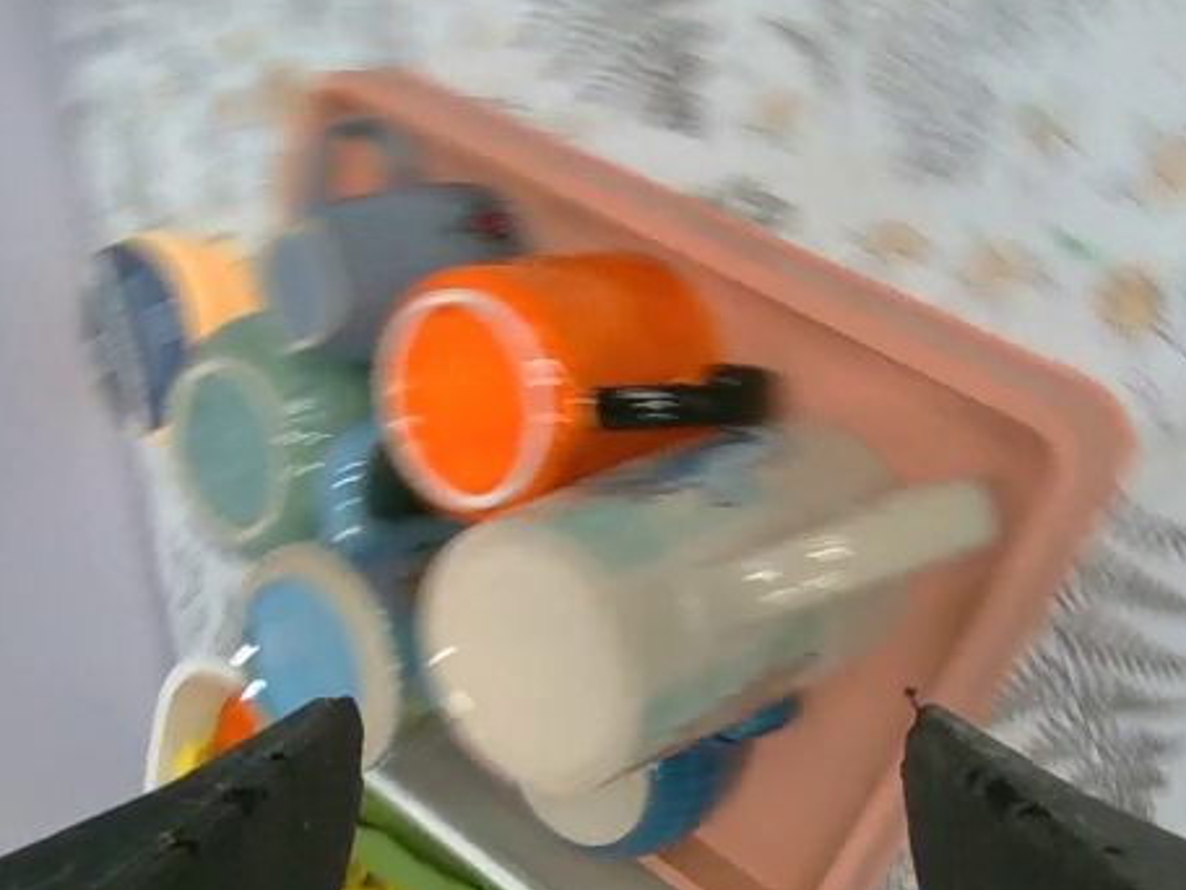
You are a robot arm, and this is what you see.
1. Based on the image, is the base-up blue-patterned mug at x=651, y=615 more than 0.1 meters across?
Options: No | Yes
No
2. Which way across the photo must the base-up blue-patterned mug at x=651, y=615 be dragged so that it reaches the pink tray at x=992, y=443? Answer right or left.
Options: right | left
right
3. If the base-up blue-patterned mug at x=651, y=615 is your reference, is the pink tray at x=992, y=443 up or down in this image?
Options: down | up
up
